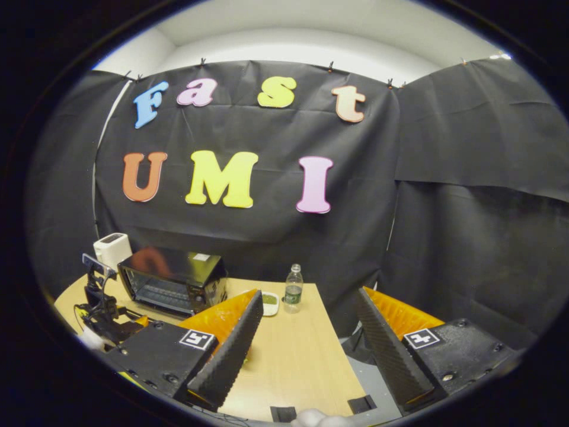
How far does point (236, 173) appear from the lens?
895mm

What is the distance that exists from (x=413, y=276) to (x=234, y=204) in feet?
3.10

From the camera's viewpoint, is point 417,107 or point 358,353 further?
point 358,353

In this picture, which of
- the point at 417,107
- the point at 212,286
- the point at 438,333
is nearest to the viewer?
the point at 438,333

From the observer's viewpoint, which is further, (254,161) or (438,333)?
(254,161)

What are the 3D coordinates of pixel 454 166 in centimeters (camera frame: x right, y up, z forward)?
(64.2, 21.5, 48.7)

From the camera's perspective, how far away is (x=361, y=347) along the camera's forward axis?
995mm

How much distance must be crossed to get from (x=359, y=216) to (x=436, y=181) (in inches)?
17.77

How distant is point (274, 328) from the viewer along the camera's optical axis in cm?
51.8

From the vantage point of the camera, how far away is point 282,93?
83.8cm

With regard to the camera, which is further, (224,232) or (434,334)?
(224,232)

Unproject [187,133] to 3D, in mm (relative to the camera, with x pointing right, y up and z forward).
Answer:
(-518, 473, 823)

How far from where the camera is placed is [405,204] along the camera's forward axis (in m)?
0.83

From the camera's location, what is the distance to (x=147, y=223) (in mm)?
888

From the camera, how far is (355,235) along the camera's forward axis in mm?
950

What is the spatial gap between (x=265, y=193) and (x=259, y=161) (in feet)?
0.60

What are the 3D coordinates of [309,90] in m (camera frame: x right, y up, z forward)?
(0.114, 0.776, 0.845)

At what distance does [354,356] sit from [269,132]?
1816 millimetres

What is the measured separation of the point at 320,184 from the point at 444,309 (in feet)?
2.82

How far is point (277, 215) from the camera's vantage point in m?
0.92

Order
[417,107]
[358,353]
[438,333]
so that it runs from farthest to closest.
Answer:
[358,353], [417,107], [438,333]

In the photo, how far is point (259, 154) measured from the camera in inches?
35.00

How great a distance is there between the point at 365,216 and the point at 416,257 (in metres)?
0.36
